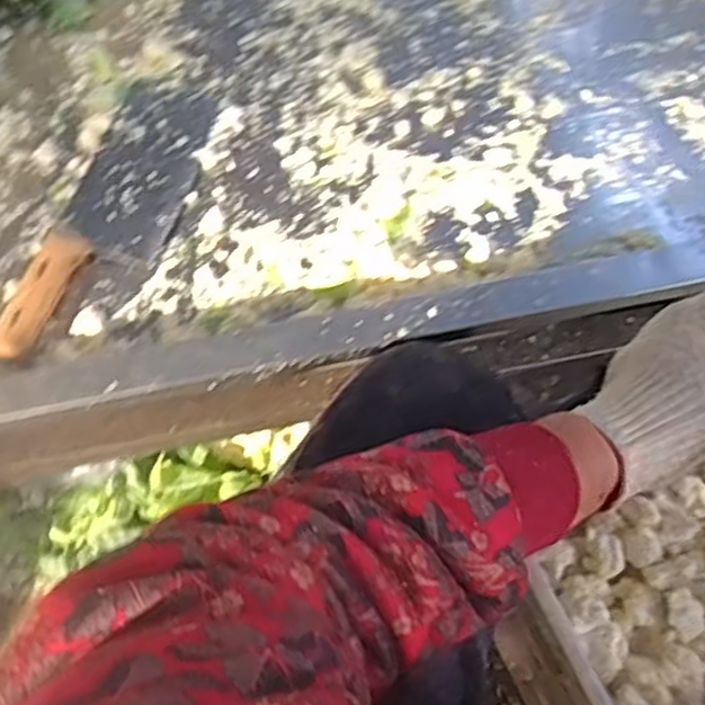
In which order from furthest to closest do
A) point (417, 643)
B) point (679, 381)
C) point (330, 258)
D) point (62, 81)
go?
point (62, 81) > point (330, 258) > point (679, 381) > point (417, 643)

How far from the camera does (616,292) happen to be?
0.599 m

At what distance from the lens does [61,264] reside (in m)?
0.625

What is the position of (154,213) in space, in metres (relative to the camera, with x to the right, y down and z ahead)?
(-0.167, -0.117, 0.664)

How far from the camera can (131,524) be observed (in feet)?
2.876

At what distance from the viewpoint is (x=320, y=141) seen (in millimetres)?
709

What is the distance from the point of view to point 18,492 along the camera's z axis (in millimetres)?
950

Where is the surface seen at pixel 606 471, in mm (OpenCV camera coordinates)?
(129, 61, 434)

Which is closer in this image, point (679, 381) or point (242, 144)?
point (679, 381)

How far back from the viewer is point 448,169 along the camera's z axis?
0.702 meters

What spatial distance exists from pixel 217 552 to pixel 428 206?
428 millimetres

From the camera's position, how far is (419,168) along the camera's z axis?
2.291 feet

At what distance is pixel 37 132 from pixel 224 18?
0.210 metres

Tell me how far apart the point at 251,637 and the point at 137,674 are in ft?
0.126

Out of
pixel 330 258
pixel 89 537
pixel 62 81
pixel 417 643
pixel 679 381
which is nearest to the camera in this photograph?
pixel 417 643

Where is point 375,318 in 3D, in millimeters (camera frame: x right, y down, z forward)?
(15, -25, 576)

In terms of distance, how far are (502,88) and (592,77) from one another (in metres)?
0.082

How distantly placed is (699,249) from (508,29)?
0.931 feet

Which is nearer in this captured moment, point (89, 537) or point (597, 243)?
point (597, 243)

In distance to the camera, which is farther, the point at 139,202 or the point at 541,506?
the point at 139,202

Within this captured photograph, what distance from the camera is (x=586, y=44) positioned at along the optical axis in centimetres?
76.3

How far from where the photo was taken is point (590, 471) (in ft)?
1.414

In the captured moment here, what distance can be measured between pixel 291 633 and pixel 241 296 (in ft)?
1.300
